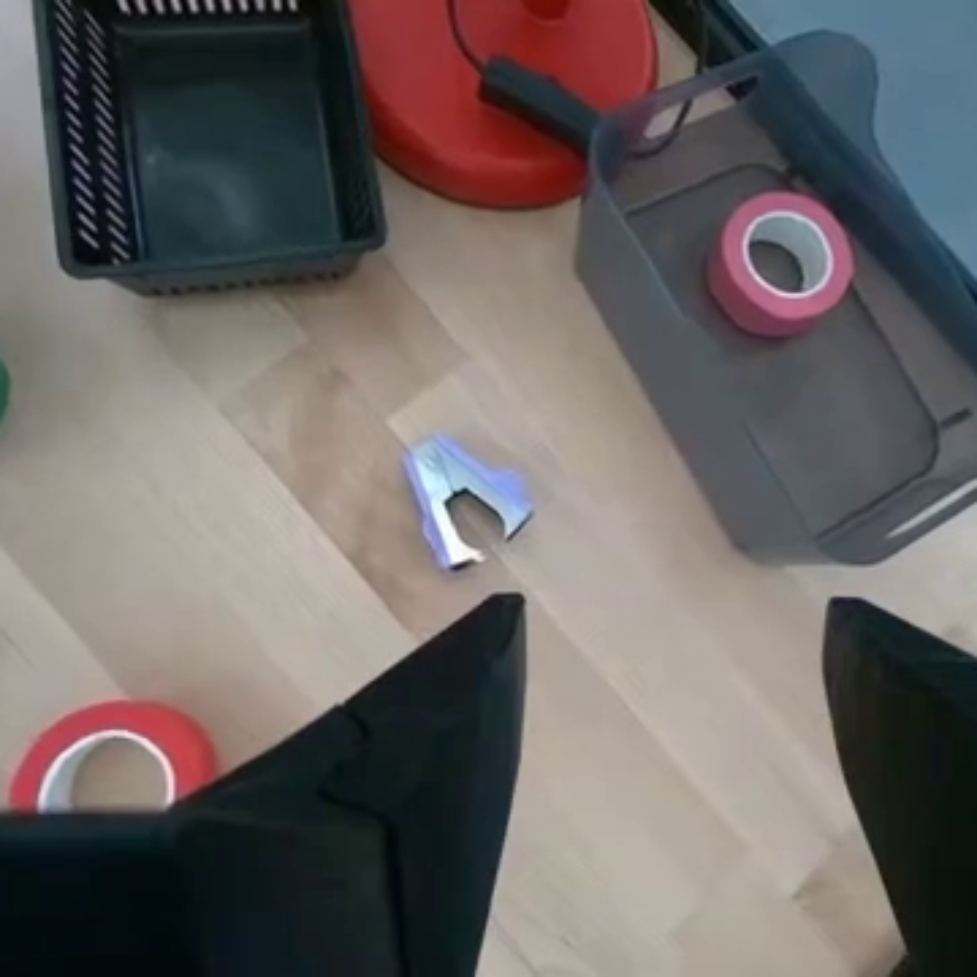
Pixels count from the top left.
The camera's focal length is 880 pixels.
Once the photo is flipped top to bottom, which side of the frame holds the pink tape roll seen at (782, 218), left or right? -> Right.
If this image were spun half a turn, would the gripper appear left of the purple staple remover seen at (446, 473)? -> Yes.
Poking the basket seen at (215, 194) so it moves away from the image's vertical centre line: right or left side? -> Right.
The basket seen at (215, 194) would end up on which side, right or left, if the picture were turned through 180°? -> Right.
